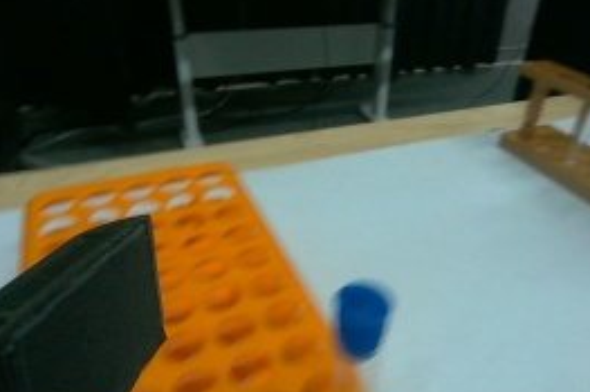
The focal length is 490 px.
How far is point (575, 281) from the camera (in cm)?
33.1
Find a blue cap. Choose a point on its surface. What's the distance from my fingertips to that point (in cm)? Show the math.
Where the fingertips would meet: at (389, 250), depth ≈ 11.4 cm
Blue cap: at (362, 299), depth ≈ 13.9 cm
Ahead = object depth - fingertip depth = 13.9 - 11.4 = 2.5 cm
Right of the fingertips ≈ -0.5 cm
Down from the fingertips ≈ 1.5 cm
Total distance = √(ahead² + right² + down²) = √(2.5² + (-0.5)² + 1.5²) = 3.0 cm
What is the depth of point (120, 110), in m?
1.596
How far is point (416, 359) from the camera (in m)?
0.268
